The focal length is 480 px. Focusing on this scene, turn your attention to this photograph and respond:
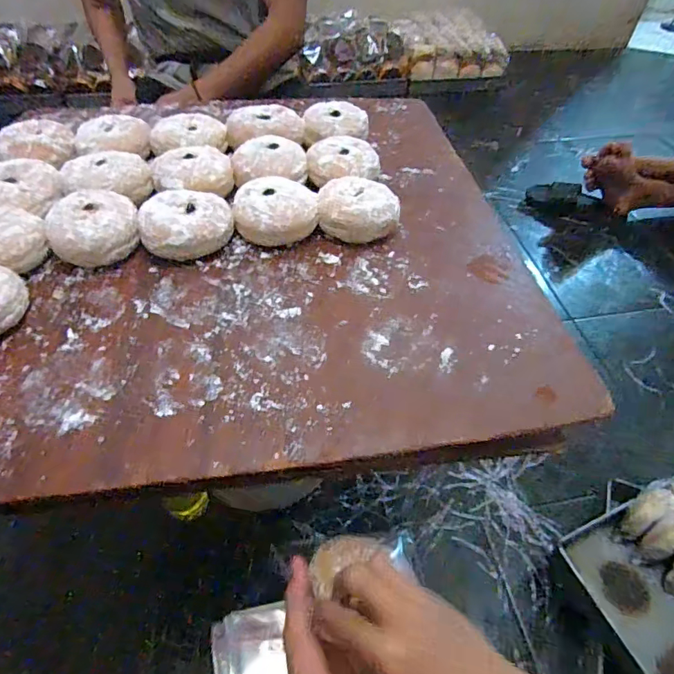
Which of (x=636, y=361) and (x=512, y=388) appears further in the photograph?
(x=636, y=361)

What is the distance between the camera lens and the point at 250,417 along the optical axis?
1.195 feet

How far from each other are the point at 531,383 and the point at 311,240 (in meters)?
0.256

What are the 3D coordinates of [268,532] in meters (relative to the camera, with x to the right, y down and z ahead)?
(-0.111, 0.319, 0.780)

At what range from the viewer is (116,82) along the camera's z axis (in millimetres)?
1069

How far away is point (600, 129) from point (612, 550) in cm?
216.1

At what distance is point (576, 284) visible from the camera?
1210 millimetres

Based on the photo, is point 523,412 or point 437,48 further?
point 437,48

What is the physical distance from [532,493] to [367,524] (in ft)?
0.998

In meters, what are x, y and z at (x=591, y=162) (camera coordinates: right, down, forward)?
(0.681, -0.465, 1.276)

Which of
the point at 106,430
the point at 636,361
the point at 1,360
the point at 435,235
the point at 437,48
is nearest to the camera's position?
the point at 106,430

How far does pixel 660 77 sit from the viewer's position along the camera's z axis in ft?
6.484

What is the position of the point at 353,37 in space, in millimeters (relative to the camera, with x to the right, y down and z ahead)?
(58, -1065, 1695)

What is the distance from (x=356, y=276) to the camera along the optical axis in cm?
46.9

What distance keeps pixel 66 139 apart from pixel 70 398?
1.168ft

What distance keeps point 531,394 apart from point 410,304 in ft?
0.432

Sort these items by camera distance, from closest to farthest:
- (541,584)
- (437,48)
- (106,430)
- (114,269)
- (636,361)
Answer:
1. (106,430)
2. (114,269)
3. (541,584)
4. (636,361)
5. (437,48)

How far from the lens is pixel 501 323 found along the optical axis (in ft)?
1.430

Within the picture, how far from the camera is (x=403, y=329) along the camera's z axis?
426mm

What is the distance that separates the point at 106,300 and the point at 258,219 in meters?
0.160

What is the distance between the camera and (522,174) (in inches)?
59.33

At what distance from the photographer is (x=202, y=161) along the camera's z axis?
50.6 cm

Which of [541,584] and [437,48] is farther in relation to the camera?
[437,48]
